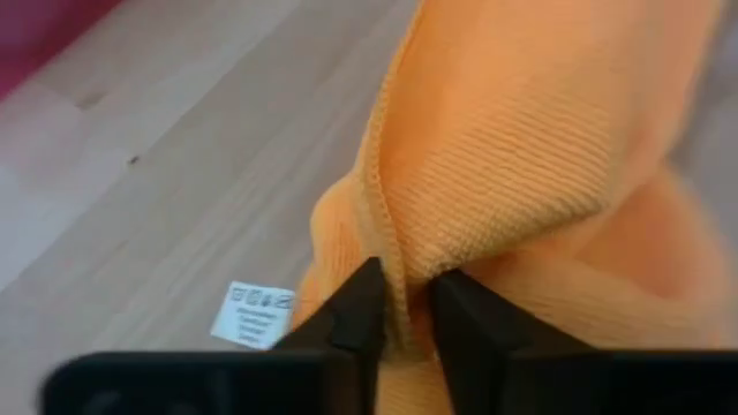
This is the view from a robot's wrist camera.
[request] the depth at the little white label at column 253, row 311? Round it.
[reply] approximately 13 cm
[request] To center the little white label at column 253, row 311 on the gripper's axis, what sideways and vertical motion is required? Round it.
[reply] left 5 cm, down 2 cm
